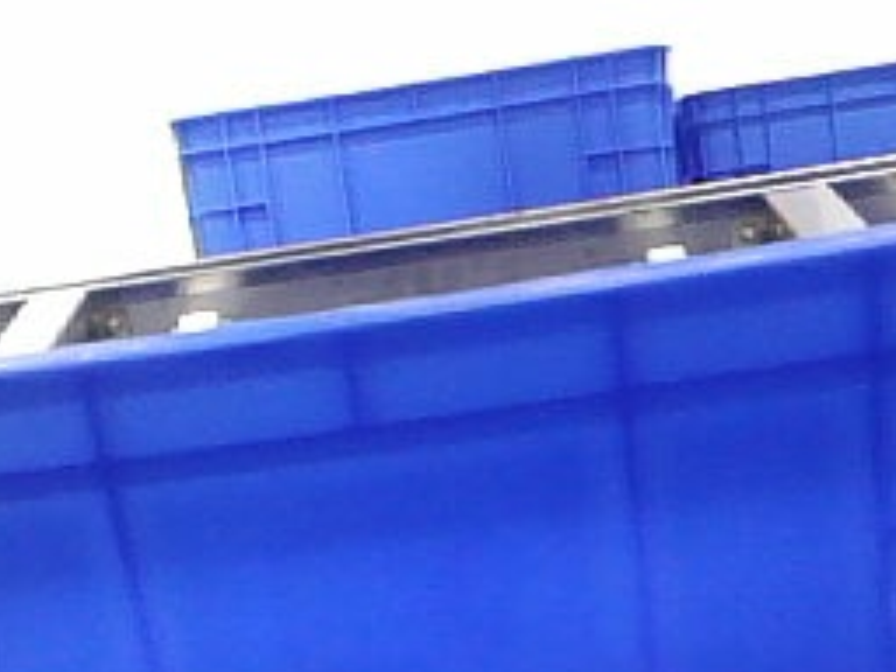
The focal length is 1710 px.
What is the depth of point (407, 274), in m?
1.09
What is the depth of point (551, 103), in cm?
140.1
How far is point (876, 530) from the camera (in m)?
0.46
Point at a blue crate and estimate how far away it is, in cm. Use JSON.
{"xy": [547, 134], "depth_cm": 140.7}
